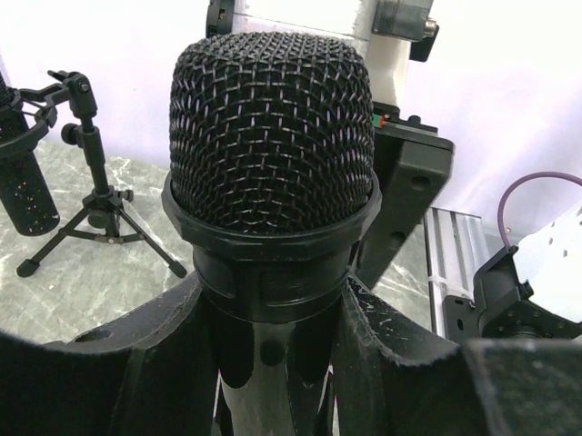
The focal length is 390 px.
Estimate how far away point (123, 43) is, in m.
0.56
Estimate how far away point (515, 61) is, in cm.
48.9
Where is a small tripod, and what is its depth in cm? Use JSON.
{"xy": [103, 203], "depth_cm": 43.5}
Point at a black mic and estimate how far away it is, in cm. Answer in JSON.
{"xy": [272, 195], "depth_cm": 7.5}
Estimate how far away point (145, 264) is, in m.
0.48
